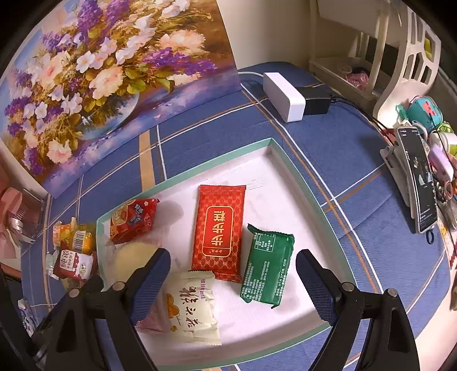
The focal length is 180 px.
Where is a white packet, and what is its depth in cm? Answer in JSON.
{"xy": [189, 295], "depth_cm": 16.3}
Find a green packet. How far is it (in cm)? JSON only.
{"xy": [268, 260], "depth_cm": 16.1}
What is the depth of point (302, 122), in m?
0.259
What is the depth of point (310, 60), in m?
0.349
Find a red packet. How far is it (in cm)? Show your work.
Position in the image: (221, 204)
Edges: (195, 232), (241, 234)
Size in pixels = √((241 − 195)² + (234 − 232)²) = 46 px
True size ≈ 5.4 cm
Depth = focal length × true size / size in pixels = 180 × 5.4 / 46 = 21.1 cm
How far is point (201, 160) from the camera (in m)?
0.259
